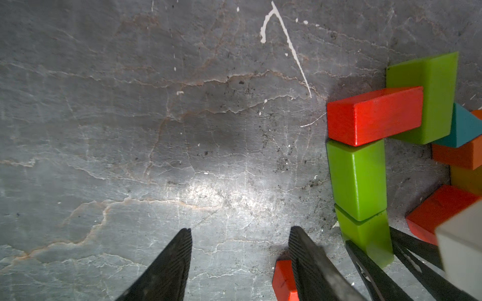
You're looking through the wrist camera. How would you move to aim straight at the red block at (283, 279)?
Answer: Right 0.039 meters, down 0.083 meters.
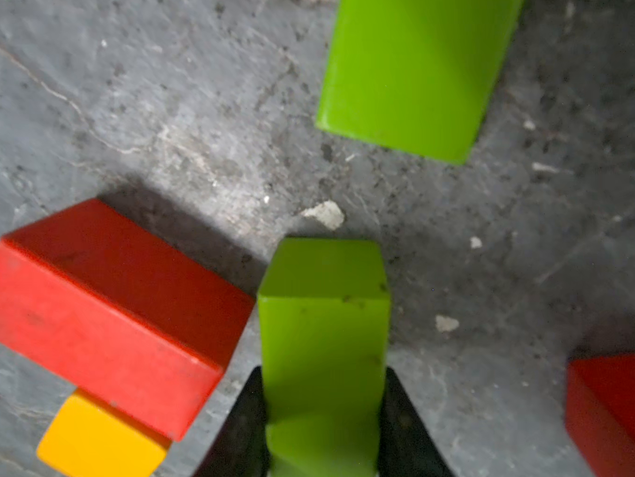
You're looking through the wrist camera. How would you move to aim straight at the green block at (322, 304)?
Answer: Left 0.002 meters, up 0.037 meters.
